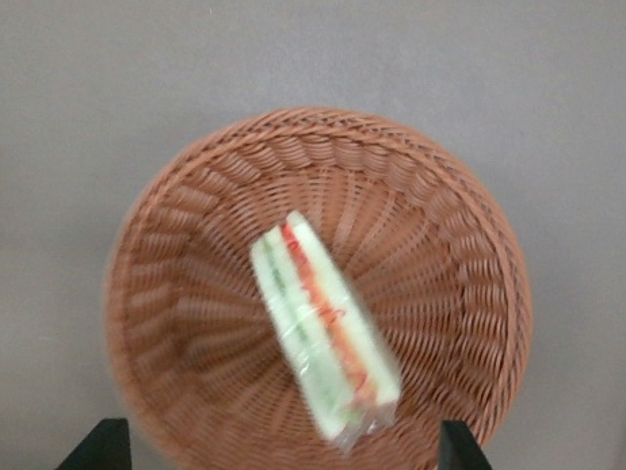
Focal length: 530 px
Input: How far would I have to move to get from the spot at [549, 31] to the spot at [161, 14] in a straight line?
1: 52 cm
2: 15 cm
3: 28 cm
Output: 3
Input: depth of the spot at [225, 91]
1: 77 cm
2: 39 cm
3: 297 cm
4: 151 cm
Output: 2
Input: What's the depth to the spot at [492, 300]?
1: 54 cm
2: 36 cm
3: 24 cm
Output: 2
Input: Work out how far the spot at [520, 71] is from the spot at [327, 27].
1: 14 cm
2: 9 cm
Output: 1
